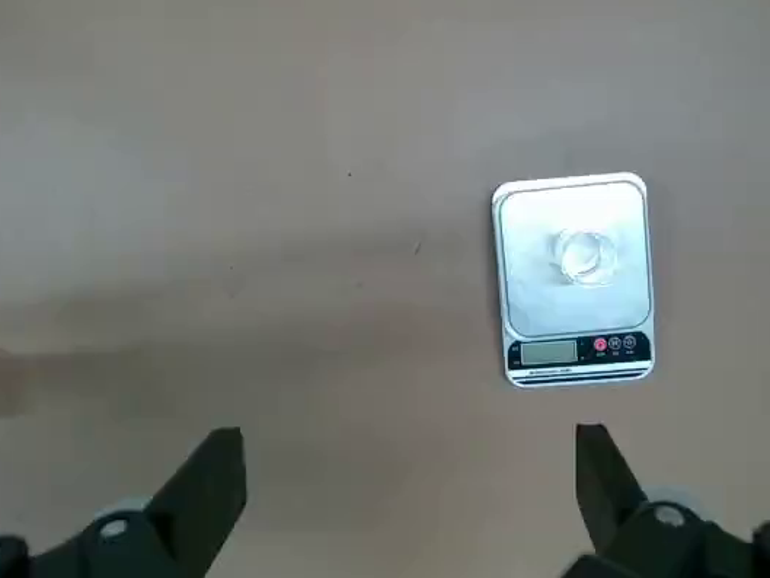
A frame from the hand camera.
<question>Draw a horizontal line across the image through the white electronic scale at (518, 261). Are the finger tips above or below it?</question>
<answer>Below</answer>
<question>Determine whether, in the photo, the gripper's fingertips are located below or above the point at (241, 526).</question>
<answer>Above</answer>
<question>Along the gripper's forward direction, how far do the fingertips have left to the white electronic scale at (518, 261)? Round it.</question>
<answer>Approx. 0.38 meters</answer>
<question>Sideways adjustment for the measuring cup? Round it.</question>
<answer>0.14 meters to the right</answer>
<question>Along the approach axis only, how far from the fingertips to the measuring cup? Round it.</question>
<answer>Approx. 0.37 meters</answer>
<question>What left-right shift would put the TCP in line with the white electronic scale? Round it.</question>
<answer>0.08 meters to the right</answer>
